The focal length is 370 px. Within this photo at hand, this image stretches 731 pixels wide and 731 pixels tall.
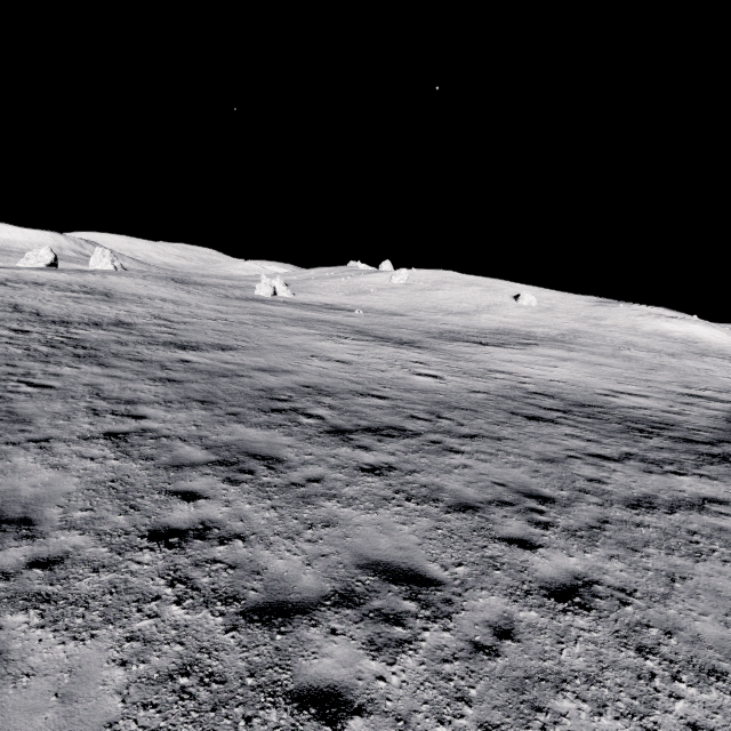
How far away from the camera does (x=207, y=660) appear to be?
12.2 ft

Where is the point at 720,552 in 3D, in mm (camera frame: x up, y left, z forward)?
(-3433, -6519, 6719)

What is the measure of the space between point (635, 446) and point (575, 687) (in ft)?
34.3

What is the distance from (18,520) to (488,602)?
22.2 ft

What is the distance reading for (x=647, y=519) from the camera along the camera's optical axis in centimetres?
755

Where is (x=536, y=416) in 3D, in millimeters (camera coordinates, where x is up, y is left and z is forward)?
(-1940, -6519, 13953)

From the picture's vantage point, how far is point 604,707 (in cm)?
377

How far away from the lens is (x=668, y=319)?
192 ft

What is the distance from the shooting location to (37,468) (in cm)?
661

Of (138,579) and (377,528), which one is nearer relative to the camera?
(138,579)

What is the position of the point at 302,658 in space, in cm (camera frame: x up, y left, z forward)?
(-310, 67, 387)

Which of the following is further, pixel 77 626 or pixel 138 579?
pixel 138 579

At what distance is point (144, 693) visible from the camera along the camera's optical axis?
11.1 feet

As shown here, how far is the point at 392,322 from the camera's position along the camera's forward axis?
4162 cm

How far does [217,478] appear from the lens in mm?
7055

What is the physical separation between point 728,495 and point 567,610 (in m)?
7.66

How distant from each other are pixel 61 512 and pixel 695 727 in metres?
8.32

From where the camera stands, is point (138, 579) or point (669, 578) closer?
point (138, 579)

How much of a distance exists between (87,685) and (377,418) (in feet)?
28.4

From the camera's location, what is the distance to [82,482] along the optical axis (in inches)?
251

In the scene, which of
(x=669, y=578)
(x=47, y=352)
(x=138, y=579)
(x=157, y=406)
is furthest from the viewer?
(x=47, y=352)

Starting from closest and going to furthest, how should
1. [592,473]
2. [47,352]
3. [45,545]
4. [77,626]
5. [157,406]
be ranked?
[77,626], [45,545], [592,473], [157,406], [47,352]

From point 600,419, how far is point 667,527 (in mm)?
8057
